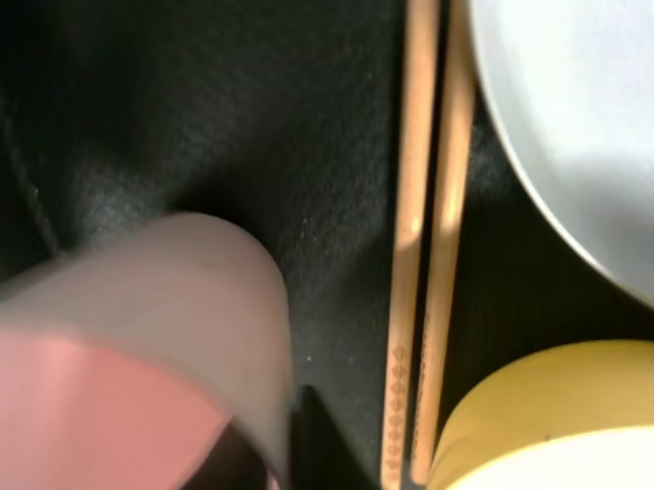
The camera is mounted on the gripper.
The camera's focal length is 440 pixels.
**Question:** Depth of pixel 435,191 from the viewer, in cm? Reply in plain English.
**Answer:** From where the picture was taken, pixel 435,191 is about 12.6 cm away.

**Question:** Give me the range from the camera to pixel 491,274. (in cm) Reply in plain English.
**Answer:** Seen from the camera, pixel 491,274 lies at a depth of 13.4 cm.

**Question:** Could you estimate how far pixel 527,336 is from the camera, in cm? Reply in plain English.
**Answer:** Pixel 527,336 is at a depth of 14.1 cm.

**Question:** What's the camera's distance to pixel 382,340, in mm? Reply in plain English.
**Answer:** Relative to the camera, pixel 382,340 sits at a depth of 151 mm.

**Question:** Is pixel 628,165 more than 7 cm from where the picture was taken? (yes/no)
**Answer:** Yes

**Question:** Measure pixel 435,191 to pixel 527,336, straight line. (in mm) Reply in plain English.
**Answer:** The straight-line distance between pixel 435,191 and pixel 527,336 is 55 mm.

